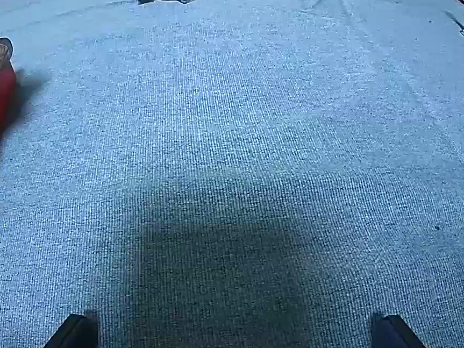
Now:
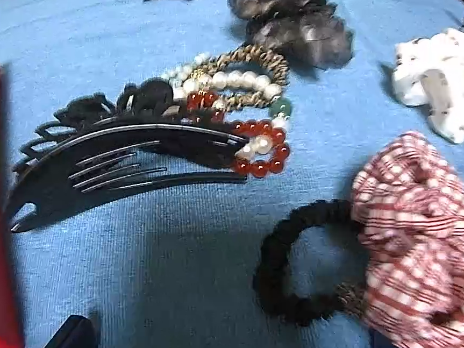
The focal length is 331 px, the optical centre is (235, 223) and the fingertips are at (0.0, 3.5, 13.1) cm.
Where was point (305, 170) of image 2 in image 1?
[310, 181]
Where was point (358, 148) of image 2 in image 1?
[363, 157]
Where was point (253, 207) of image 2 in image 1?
[255, 220]
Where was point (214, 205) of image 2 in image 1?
[213, 213]
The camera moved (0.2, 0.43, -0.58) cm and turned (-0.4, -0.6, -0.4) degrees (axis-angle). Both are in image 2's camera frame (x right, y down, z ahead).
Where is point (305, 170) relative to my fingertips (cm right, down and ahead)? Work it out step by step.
Same point in image 1: (310, 181)
Lens distortion: small
Without the rotation = (310, 181) rotated by (0.4, 0.6, 0.4) degrees = (314, 179)
Parallax in x = 314 − 305 = 9 px, too small to triangulate
Depth ≈ 15.5 cm
Right of the camera = (x − centre x) × depth ÷ focal length = (305 − 235) × 15.5 ÷ 331 = 3.3 cm
Down from the camera = (y − centre y) × depth ÷ focal length = (170 − 223) × 15.5 ÷ 331 = -2.5 cm
Offset = (right, down, depth) − fingertips = (3.3, -2.5, 15.5) − (0.0, 3.5, 13.1) = (3.3, -6.0, 2.4) cm
Would the fingertips close on that exact spot? no
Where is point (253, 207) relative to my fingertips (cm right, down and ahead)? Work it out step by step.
Same point in image 1: (255, 220)
Lens distortion: too large to triangulate
Depth ≈ 14.3 cm
Right of the camera = (x − centre x) × depth ÷ focal length = (253 − 235) × 14.3 ÷ 331 = 0.8 cm
Down from the camera = (y − centre y) × depth ÷ focal length = (207 − 223) × 14.3 ÷ 331 = -0.7 cm
Offset = (right, down, depth) − fingertips = (0.8, -0.7, 14.3) − (0.0, 3.5, 13.1) = (0.8, -4.2, 1.2) cm
Would the fingertips close on that exact spot? no
